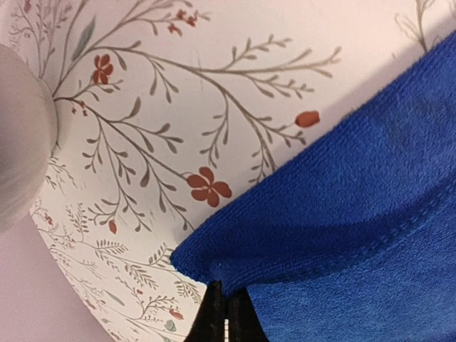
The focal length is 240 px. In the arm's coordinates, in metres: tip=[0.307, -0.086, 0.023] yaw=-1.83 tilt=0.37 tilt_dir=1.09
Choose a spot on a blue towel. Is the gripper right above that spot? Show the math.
Blue towel: at (339, 245)
Where the gripper would land: (233, 276)
Error right in the picture ≈ 0.041 m
Error up in the picture ≈ 0.023 m
Picture right, in the arm's axes = (cos(yaw), sin(yaw)) = (cos(-1.83), sin(-1.83)) = (-0.256, -0.967)
Picture up, in the arm's axes = (-sin(yaw), cos(yaw)) = (0.967, -0.256)
Move = error right * picture right + error up * picture up = 0.041 * (-0.256, -0.967) + 0.023 * (0.967, -0.256) = (0.012, -0.046) m
Target = tip + move = (0.307, -0.086) + (0.012, -0.046) = (0.319, -0.132) m
Length of the move = sqrt(0.012^2 + (-0.046)^2) = 0.048 m
Lined up (within 0.02 m)? 0.048 >= 0.02, so no
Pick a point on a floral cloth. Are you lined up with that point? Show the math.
Floral cloth: at (186, 99)
Where the gripper would land: (233, 276)
Error right in the picture ≈ -0.023 m
Error up in the picture ≈ 0.075 m
Picture right, in the arm's axes = (cos(yaw), sin(yaw)) = (cos(-1.83), sin(-1.83)) = (-0.256, -0.967)
Picture up, in the arm's axes = (-sin(yaw), cos(yaw)) = (0.967, -0.256)
Move = error right * picture right + error up * picture up = -0.023 * (-0.256, -0.967) + 0.075 * (0.967, -0.256) = (0.078, 0.003) m
Target = tip + move = (0.307, -0.086) + (0.078, 0.003) = (0.385, -0.083) m
Length of the move = sqrt(0.078^2 + 0.003^2) = 0.078 m
Lined up (within 0.02 m)? 0.078 >= 0.02, so no
